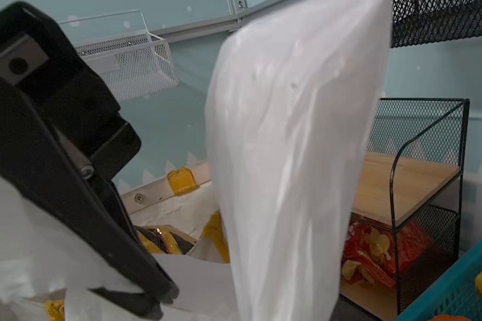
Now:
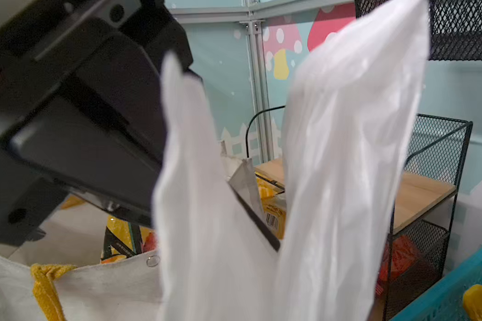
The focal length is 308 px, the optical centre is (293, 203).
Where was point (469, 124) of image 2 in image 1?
[465, 102]
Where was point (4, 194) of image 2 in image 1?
moved
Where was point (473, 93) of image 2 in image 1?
[469, 68]
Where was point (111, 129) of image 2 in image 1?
moved
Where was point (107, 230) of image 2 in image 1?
hidden
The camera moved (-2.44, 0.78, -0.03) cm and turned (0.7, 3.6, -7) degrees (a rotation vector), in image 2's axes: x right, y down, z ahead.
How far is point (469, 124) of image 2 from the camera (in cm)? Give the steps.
Same point in image 1: (465, 102)
Lens distortion: small, but non-square pixels can throw off triangulation
Depth by eye ≈ 39.9 cm
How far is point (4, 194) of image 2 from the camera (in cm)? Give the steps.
Same point in image 1: it moved, so can't triangulate
Depth by eye ≈ 9.1 cm
